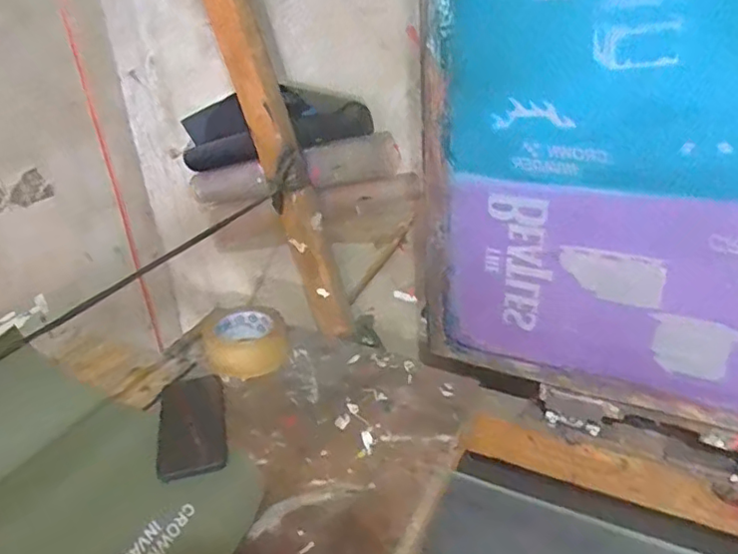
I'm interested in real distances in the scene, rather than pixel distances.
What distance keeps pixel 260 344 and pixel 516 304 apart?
35.8 cm

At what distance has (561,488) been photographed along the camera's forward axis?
72.8 cm

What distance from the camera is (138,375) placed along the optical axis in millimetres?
794

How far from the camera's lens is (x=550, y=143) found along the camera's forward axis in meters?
0.54

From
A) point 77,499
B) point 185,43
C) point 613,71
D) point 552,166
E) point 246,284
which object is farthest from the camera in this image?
point 246,284

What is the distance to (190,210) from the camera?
0.94 meters

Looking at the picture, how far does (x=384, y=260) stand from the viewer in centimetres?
82.2

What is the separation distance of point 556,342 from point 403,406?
0.20 m

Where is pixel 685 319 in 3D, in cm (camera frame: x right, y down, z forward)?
(29.8, 4.1, 57.7)

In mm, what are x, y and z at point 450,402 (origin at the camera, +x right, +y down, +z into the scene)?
(100, 155, 741)

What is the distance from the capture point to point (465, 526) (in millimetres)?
718

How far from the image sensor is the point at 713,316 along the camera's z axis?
22.14 inches

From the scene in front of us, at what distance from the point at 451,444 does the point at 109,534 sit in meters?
0.39

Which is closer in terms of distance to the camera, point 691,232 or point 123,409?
point 691,232

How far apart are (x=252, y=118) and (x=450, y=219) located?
31.0 cm

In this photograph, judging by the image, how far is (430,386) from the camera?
30.36 inches

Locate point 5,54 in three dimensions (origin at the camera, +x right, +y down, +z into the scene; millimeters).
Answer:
(-463, -283, 746)

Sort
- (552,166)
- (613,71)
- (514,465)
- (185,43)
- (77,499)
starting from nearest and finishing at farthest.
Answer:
(613,71) → (552,166) → (77,499) → (514,465) → (185,43)

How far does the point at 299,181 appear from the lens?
0.77 meters

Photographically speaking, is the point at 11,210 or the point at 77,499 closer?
the point at 77,499

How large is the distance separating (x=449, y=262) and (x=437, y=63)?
209 mm

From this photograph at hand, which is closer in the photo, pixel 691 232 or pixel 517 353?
pixel 691 232

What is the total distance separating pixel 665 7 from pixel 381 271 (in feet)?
1.52
